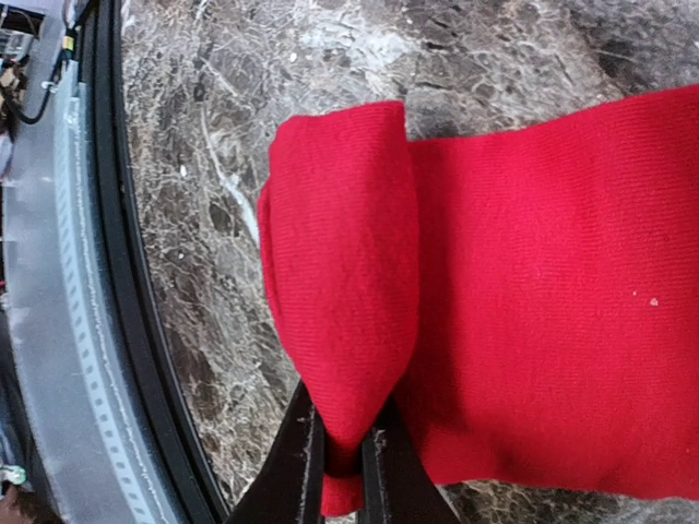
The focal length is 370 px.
[request] How far forward of the tool tip is the thick roll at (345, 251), along the tool axis?
[reply] Roughly 0.6 cm
[request] Should the TCP slide left or right to align with the sock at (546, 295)?
[reply] Right
